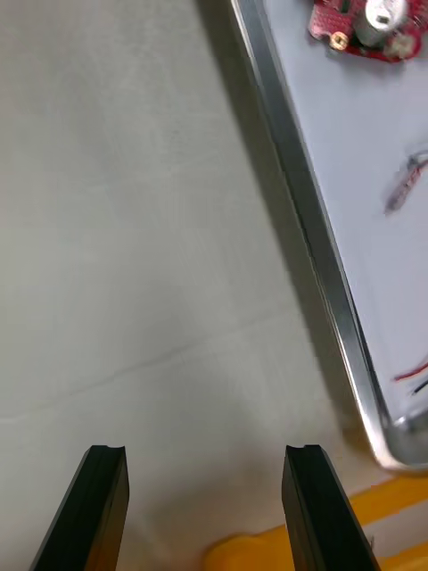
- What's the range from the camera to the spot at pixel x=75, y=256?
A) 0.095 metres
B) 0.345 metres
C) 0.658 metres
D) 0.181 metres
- D) 0.181 metres
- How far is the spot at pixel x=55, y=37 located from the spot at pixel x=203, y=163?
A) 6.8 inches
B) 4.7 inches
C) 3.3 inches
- C) 3.3 inches
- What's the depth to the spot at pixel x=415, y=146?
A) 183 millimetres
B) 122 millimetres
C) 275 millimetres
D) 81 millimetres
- A) 183 millimetres
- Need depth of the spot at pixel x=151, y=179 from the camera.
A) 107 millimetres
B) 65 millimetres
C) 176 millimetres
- C) 176 millimetres
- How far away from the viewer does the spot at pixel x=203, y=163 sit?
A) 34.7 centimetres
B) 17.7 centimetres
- B) 17.7 centimetres
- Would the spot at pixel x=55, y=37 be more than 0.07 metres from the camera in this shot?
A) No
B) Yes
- B) Yes
